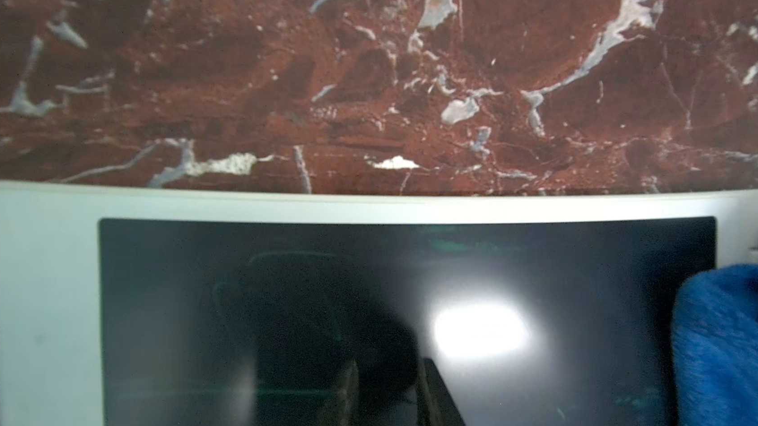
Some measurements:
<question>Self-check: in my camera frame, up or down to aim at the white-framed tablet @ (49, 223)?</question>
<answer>Up.</answer>
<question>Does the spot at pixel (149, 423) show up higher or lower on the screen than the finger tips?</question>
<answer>The spot at pixel (149, 423) is lower in the shot.</answer>
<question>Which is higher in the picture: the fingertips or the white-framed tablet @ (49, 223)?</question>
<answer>In the picture, the white-framed tablet @ (49, 223) appears higher than the fingertips.</answer>
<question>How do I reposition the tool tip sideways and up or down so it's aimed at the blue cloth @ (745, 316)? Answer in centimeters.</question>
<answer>11 centimeters right; 1 centimeter up.</answer>
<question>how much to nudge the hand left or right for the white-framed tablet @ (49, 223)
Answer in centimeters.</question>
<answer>10 centimeters left.</answer>
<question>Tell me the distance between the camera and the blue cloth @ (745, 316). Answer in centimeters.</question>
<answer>Roughly 9 centimeters.</answer>
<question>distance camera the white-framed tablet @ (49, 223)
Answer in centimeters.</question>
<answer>Roughly 9 centimeters.</answer>
